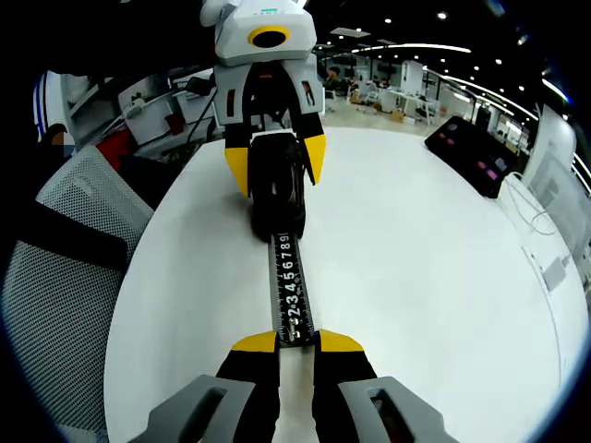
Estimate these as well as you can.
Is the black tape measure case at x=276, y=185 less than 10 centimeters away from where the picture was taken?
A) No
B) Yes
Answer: A) No
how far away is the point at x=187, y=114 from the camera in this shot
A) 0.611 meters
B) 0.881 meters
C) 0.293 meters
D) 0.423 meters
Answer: B) 0.881 meters
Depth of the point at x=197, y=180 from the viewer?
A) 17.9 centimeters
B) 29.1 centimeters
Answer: B) 29.1 centimeters
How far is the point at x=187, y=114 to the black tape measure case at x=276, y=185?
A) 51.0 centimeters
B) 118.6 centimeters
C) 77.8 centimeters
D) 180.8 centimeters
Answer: B) 118.6 centimeters
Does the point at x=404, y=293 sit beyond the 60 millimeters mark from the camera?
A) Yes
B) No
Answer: A) Yes
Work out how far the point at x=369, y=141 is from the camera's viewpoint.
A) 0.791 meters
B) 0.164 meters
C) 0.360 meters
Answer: C) 0.360 meters
